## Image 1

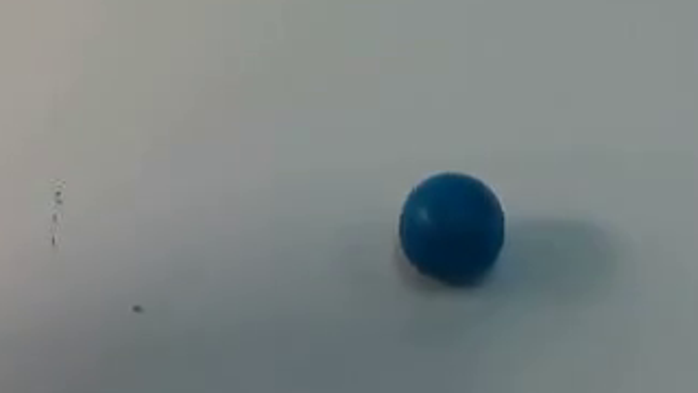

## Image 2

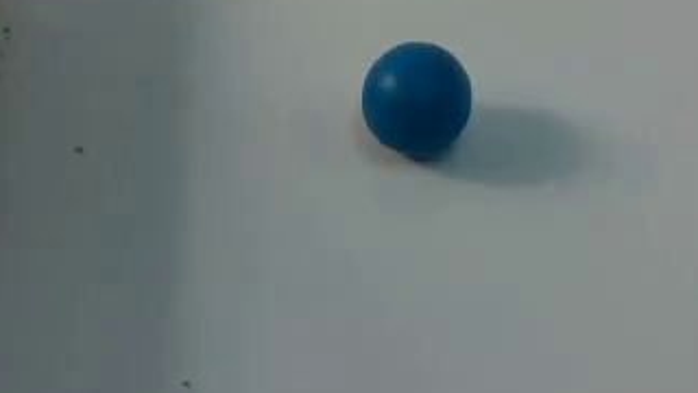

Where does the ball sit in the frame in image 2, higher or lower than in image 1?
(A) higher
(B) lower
A
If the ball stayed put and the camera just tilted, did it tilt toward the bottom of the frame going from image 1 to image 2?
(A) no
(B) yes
B
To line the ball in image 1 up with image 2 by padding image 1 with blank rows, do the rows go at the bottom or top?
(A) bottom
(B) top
A
